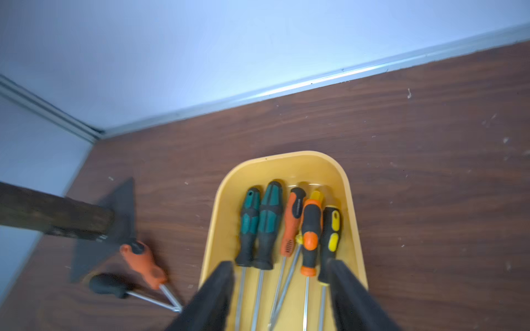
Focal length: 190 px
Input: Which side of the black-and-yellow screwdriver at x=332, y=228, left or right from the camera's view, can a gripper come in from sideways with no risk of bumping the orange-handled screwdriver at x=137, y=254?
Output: right
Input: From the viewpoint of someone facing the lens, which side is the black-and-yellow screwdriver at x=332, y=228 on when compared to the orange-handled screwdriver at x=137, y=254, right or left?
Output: left
